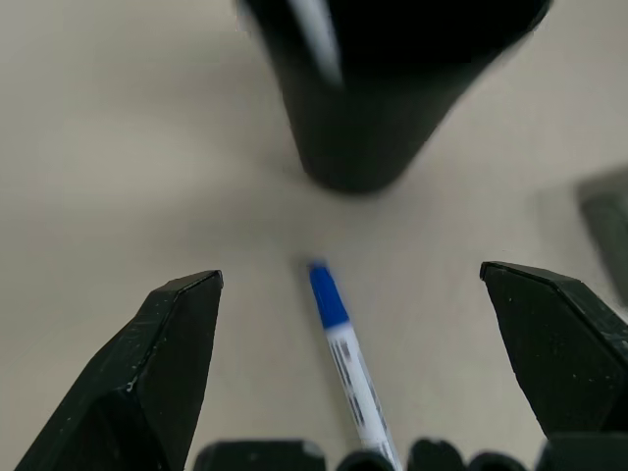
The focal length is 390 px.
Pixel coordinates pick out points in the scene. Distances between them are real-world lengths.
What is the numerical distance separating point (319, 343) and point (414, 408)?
5.1cm

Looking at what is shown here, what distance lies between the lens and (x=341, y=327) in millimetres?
176

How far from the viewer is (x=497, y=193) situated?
0.190 metres

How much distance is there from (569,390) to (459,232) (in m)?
0.123

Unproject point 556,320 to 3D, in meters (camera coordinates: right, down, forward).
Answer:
(0.047, 0.016, 0.074)

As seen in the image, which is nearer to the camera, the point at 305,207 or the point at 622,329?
the point at 622,329

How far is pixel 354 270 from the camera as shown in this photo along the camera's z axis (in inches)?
7.31

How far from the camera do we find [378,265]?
18.6cm

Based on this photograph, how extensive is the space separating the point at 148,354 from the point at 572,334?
0.243ft

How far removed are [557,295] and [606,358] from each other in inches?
0.58

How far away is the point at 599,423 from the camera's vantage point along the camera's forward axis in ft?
0.207

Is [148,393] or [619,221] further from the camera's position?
[619,221]

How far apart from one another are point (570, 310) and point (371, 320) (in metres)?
0.115

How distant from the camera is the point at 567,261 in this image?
0.185m

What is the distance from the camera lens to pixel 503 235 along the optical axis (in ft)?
0.613

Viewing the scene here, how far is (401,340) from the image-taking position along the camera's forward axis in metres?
0.178

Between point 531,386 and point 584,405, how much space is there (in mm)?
16

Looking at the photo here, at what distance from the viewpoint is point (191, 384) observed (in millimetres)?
78

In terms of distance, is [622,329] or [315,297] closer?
[622,329]

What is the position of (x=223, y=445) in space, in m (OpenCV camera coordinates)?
(-0.012, 0.027, 0.050)

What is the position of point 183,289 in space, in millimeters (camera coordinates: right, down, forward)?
(-27, 11, 79)
